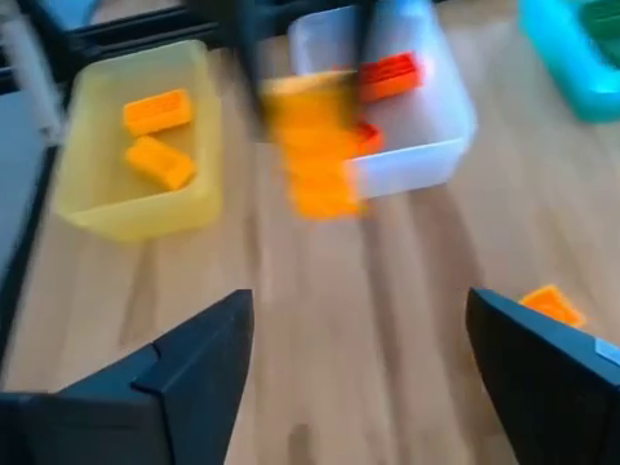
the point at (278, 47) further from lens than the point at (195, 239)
yes

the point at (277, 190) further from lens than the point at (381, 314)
yes

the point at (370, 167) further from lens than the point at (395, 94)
no

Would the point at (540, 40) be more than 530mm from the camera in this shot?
no

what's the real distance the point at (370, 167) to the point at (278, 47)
roughly 250mm

